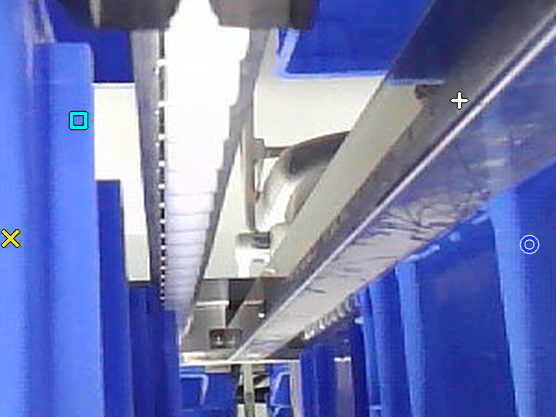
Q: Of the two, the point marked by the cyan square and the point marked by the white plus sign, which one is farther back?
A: the point marked by the white plus sign
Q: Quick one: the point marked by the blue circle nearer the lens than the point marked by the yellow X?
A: no
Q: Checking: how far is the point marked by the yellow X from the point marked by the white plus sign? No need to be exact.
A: 153 mm
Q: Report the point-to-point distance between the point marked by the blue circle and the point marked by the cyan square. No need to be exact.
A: 176 mm
